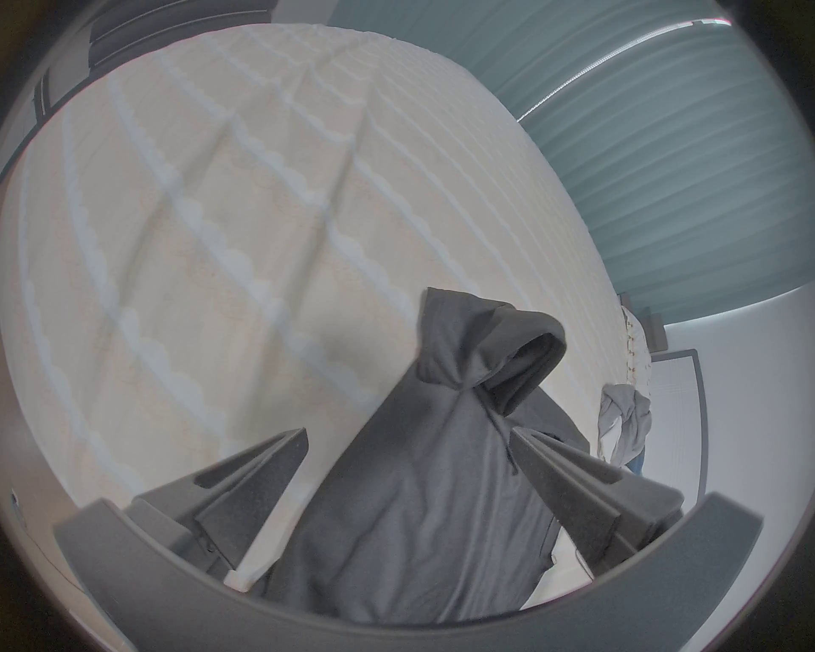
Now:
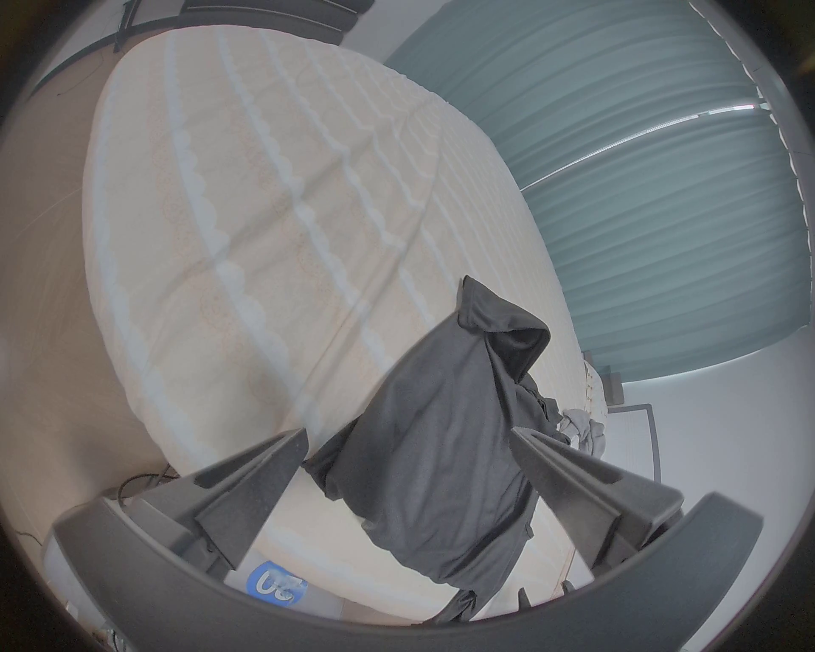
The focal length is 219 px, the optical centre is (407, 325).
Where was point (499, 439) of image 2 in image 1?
[510, 490]
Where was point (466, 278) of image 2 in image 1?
[429, 292]
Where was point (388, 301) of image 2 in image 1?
[278, 405]
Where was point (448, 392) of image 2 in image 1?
[412, 488]
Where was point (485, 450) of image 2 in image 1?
[486, 513]
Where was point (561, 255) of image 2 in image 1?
[580, 188]
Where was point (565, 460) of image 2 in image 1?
on the gripper
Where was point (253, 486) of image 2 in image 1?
on the gripper
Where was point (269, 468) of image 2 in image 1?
on the gripper
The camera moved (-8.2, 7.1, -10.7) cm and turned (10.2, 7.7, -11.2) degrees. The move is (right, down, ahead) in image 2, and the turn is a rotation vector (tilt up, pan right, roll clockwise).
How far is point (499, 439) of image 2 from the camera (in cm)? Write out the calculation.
Same point in image 1: (510, 490)
Lens distortion: too large to triangulate
Estimated depth ≈ 27.6 cm
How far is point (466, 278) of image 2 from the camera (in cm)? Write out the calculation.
Same point in image 1: (429, 292)
Lens distortion: small
Corrected for the turn = (429, 292) rotated by (-10.2, -7.7, 11.2) degrees = (402, 333)
Disparity in x = 402 − 466 = -64 px
Pixels from centre = 402 − 407 = -5 px
Depth = (focal length × move right − pixels from centre × move ahead) / disparity = (219 × (-8.2) − (-5) × (-10.7)) / (-64) = (-1795.8 − 53.5) / (-64) = -1849.3 / (-64) = 28.9 cm
